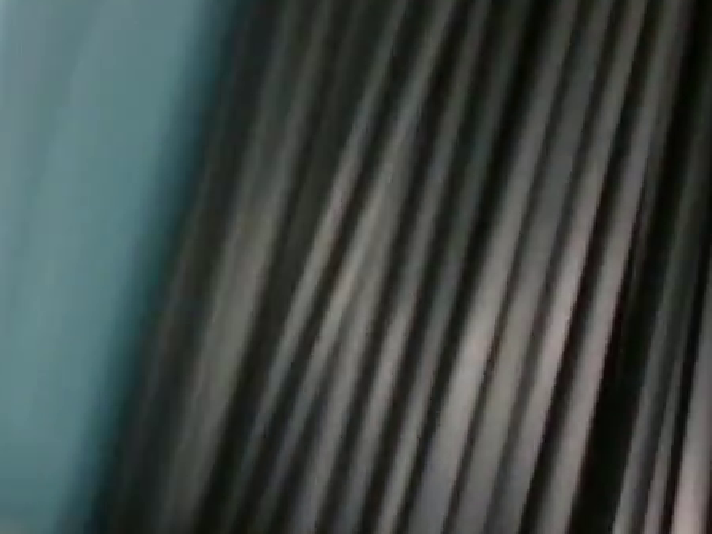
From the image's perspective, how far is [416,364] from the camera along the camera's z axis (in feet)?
0.696

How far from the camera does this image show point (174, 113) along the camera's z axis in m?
0.219

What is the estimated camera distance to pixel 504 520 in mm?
209

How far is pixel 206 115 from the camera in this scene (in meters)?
0.219

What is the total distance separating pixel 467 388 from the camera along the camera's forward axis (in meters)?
0.213
